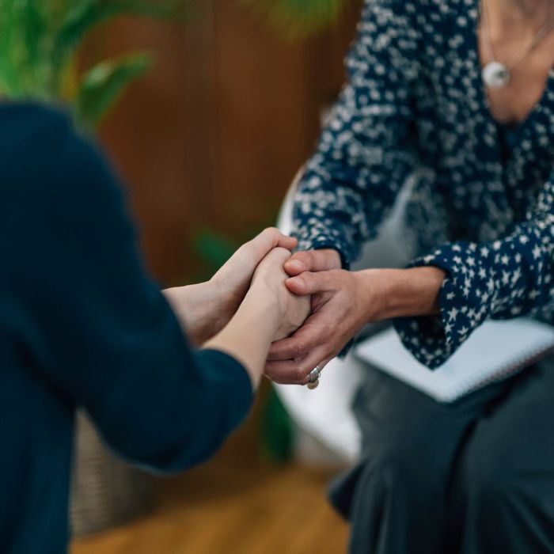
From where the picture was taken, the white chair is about 1.90 metres away.
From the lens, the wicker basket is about 2.38 metres away.
